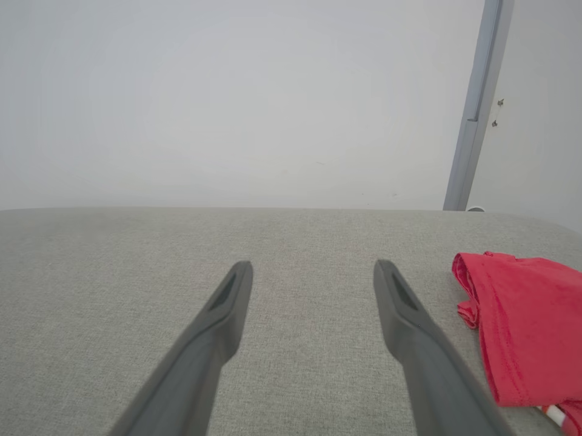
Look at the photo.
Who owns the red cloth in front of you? I can't tell who owns it from the photo.
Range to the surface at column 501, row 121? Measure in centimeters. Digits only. 58
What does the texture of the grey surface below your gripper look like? It has a fine, speckled texture, like woven fabric or short carpet.
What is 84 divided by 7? 84 divided by 7 is 12.
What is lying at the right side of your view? A crumpled piece of cloth
